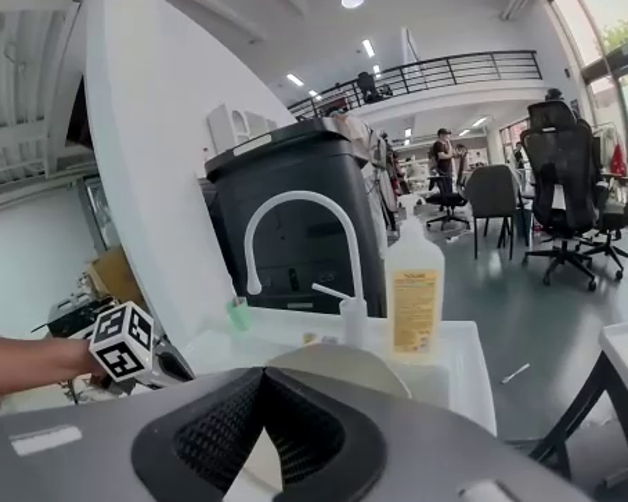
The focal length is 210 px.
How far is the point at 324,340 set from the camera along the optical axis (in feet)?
1.655

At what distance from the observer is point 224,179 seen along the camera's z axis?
69.2 cm

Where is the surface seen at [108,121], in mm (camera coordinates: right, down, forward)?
(-575, -405, 375)

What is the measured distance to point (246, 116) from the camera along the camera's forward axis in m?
1.997

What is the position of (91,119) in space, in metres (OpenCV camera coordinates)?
(-0.725, -0.481, 0.400)

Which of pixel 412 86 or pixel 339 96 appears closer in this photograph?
pixel 412 86

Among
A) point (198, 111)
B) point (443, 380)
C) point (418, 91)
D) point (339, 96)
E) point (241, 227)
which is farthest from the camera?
point (339, 96)

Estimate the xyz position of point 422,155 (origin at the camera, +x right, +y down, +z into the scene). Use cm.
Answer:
(313.2, -265.8, 557.5)

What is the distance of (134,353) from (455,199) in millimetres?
3630

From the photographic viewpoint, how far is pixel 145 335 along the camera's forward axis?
0.219 meters

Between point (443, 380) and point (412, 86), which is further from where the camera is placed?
point (412, 86)

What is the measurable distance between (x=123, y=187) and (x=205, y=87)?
2.074 m

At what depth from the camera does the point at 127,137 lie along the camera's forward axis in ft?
1.324

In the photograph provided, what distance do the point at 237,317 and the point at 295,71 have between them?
6395 mm

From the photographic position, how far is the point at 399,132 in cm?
571.8

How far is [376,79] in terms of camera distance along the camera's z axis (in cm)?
488.7

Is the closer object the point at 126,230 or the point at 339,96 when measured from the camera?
the point at 126,230

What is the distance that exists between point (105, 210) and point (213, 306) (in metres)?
2.028

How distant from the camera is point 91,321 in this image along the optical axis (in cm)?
90.6

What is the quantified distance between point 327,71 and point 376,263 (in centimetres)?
631.3

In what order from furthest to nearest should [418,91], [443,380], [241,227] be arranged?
[418,91]
[241,227]
[443,380]

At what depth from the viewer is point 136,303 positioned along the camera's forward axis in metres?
1.188

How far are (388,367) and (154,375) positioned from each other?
404 millimetres
